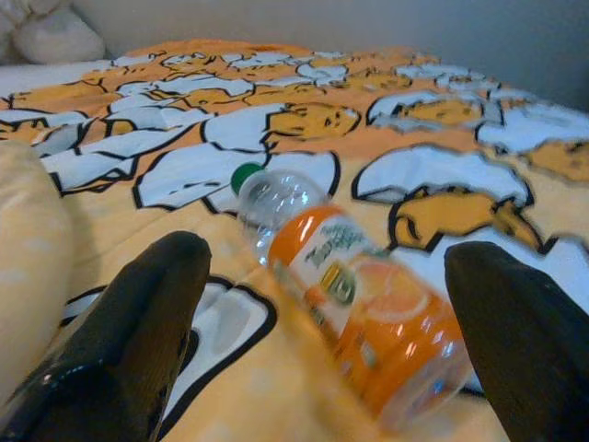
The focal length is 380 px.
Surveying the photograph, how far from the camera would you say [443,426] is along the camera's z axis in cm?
14.3

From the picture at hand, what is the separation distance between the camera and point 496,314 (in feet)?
0.25

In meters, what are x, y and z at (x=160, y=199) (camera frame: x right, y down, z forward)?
(-0.107, -0.018, 0.297)

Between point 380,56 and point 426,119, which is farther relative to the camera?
point 380,56

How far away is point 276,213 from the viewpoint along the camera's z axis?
220 mm

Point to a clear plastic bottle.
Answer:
(354, 308)

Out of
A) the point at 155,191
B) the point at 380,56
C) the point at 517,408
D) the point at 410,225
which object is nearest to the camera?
the point at 517,408

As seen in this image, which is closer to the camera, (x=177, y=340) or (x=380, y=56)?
(x=177, y=340)

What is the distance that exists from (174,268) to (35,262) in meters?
0.13

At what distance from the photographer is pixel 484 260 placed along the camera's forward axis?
86 mm

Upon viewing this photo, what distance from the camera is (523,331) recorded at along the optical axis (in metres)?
0.07

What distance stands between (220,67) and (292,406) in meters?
0.79

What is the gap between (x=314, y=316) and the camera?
0.577ft

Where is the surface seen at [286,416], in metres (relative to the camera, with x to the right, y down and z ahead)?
(-0.004, 0.077, 0.149)

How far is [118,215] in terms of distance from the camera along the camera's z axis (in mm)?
277

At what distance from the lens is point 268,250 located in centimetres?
21.0

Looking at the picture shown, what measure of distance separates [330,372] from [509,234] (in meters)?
0.16

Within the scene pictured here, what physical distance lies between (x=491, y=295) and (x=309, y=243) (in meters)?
0.11
